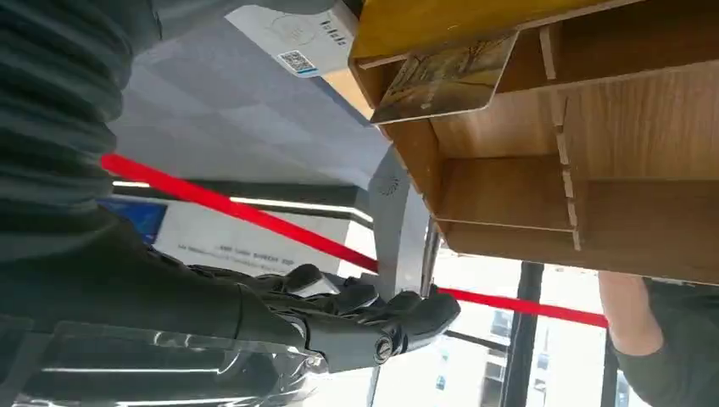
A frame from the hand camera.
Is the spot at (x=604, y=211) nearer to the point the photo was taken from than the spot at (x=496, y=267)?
yes
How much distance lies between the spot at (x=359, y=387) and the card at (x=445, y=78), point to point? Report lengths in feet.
12.4 feet
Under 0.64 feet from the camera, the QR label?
no
